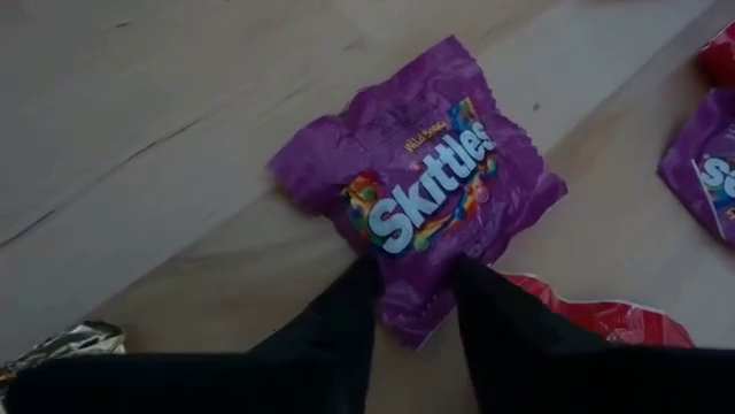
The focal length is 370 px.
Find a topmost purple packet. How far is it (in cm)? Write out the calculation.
Location: (425, 174)
Edges: (357, 95), (476, 257)
Size in pixels = sqrt((476 - 357)^2 + (257 - 95)^2) = 201 px
True size: about 6.0 cm
Depth = focal length * true size / size in pixels = 370 * 6.0 / 201 = 11.0 cm
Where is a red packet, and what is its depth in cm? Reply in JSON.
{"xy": [718, 51], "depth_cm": 16.7}
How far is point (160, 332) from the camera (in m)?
0.090
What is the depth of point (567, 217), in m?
0.132
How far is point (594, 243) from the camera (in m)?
0.132
